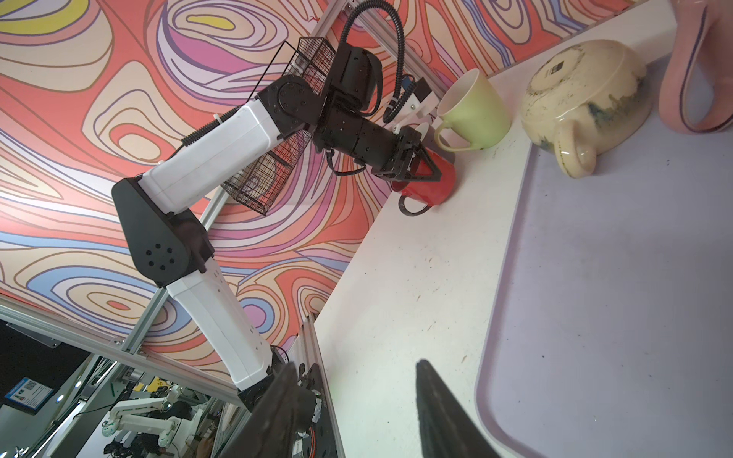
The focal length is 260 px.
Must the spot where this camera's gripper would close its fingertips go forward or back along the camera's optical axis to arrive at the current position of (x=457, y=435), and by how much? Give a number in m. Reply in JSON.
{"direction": "back", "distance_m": 0.034}

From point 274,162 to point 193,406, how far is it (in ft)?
3.88

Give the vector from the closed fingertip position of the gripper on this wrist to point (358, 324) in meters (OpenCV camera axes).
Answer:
(0.015, 0.131, 0.419)

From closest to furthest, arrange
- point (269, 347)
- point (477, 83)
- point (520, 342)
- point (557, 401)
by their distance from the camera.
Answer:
point (557, 401) → point (520, 342) → point (477, 83) → point (269, 347)

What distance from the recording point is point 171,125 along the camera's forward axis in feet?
2.02

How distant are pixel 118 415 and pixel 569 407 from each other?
1494 mm

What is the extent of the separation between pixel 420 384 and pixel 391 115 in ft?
1.20

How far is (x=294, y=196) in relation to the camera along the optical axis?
2.352ft

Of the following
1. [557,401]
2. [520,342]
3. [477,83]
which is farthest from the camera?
[477,83]

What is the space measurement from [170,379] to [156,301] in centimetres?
20.3

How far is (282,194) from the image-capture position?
2.322ft

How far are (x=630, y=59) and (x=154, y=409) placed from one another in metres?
1.66

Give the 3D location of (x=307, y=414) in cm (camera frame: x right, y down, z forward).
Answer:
(-7.7, 30.9, 45.2)

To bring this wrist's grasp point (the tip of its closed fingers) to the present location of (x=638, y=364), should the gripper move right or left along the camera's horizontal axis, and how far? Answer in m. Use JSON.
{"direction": "right", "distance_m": 0.202}

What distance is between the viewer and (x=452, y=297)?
35.1 cm

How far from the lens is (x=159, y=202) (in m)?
0.33

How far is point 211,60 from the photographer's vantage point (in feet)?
2.02

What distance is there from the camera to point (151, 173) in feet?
1.05

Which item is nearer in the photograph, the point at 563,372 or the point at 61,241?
the point at 563,372

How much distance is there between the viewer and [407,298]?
0.43 meters

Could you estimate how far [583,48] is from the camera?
0.812 feet

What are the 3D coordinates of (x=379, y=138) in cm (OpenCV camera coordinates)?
(4.1, -12.3, 37.6)

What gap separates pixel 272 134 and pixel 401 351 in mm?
338

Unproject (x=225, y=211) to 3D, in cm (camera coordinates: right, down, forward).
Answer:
(-33.1, -4.1, 67.6)

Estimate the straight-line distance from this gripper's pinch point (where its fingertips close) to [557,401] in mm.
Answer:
214

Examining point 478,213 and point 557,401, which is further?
point 478,213
